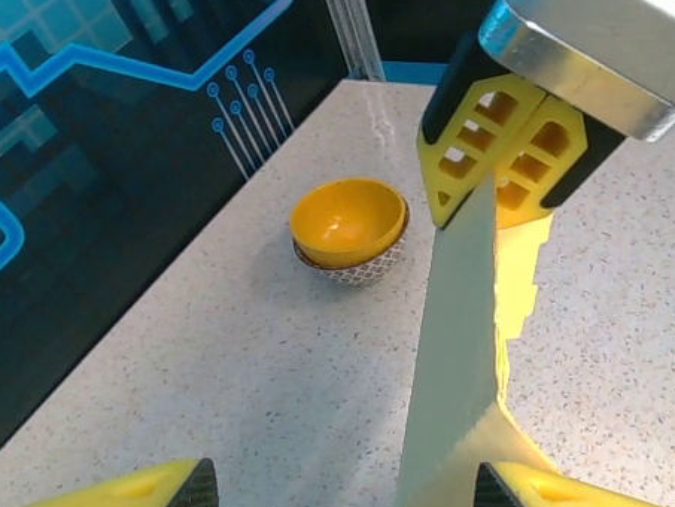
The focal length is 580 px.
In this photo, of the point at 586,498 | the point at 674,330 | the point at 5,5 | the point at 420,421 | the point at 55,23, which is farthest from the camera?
the point at 55,23

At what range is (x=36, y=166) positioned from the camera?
572 mm

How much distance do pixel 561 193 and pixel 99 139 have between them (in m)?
0.551

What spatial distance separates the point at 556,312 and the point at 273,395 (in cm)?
26.5

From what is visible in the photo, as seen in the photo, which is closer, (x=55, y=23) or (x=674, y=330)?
(x=674, y=330)

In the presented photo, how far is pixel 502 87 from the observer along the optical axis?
16.8 cm

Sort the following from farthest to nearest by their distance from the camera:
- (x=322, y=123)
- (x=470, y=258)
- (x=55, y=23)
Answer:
(x=322, y=123) → (x=55, y=23) → (x=470, y=258)

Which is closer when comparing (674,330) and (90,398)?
(674,330)

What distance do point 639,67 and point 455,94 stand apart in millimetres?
76

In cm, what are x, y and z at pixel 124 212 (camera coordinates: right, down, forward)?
(-24.2, -4.6, 65.9)

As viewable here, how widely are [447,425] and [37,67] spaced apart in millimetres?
579

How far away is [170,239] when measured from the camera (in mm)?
716

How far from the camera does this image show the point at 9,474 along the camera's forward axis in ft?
1.853

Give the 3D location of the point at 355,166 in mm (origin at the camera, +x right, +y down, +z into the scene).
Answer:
(22, -109, 738)

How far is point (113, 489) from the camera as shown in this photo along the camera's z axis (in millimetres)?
76

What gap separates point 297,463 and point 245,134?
1.492ft

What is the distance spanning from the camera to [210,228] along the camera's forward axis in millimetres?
743

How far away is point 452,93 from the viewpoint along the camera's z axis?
175 millimetres

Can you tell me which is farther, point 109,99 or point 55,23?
point 109,99

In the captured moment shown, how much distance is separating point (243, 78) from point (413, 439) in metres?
0.697

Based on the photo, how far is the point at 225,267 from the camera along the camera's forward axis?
2.238ft

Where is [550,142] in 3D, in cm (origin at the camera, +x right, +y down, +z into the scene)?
(6.5, -3.4, 17.8)

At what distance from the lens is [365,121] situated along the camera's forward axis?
0.799 meters
